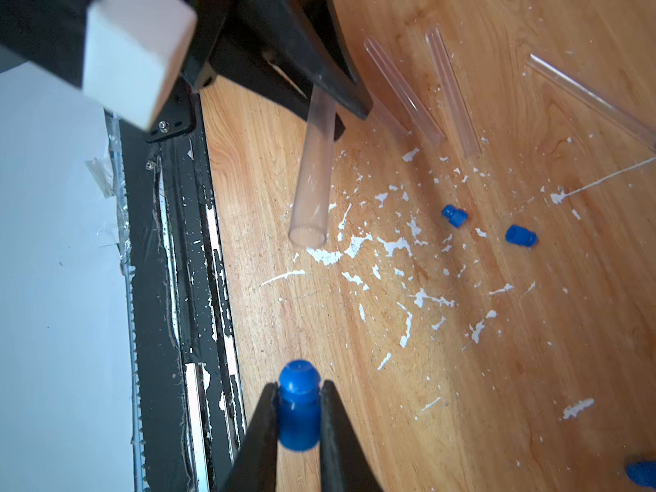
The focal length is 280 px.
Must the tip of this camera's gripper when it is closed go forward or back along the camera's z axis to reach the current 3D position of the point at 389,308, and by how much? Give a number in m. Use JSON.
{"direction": "forward", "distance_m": 0.189}

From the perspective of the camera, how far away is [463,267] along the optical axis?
28.6 centimetres

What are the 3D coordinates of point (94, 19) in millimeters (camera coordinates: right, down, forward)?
(-58, -52, 61)

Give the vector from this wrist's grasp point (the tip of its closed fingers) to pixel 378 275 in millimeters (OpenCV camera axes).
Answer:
(60, -21, 195)

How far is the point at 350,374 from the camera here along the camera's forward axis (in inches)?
10.89

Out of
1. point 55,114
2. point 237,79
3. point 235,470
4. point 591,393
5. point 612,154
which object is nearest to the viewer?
point 235,470

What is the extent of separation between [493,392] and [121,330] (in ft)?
1.285

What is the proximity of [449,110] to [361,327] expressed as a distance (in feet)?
0.784

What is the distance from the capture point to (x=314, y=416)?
87 mm

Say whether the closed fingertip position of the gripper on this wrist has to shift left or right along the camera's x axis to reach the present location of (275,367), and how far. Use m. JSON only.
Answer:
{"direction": "left", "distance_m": 0.046}

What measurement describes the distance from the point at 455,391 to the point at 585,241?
0.177 metres

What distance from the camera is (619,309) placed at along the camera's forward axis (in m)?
0.271

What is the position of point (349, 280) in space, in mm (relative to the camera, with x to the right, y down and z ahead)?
(21, 33, 292)

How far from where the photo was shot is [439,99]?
31.8cm

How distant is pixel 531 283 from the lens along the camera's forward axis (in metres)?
0.279

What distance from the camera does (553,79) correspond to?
31.1 cm

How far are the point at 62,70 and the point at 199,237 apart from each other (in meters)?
0.259

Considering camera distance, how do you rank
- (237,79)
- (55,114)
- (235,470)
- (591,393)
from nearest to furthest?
(235,470), (237,79), (591,393), (55,114)

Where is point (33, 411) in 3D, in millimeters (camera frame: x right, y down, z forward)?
(-347, 182, 293)

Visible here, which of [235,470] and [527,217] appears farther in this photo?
[527,217]

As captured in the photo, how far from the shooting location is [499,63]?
32.0 centimetres

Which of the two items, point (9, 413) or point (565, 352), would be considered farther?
point (9, 413)

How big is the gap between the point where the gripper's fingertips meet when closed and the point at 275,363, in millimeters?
203

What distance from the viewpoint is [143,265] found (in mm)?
313

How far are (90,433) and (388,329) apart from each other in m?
0.343

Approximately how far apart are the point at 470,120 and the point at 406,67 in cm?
9.4
